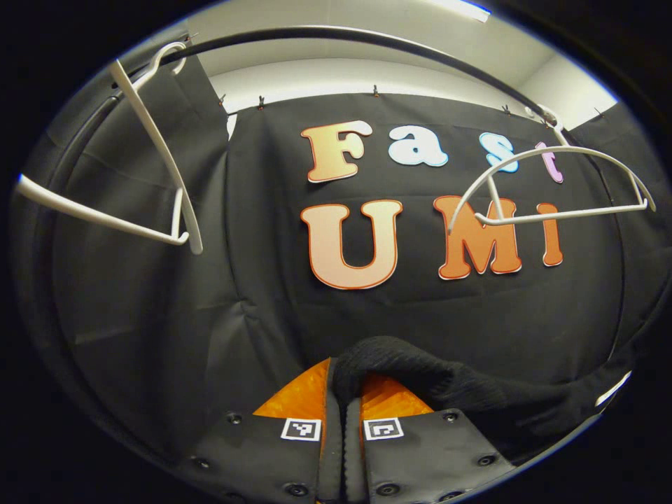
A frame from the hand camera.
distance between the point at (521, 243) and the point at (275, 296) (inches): 35.9
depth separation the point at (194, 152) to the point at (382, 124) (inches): 6.2
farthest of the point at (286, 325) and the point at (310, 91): point at (310, 91)
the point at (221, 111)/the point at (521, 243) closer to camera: point at (521, 243)
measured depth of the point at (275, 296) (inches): 29.3
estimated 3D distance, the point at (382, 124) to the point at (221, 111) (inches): 29.7
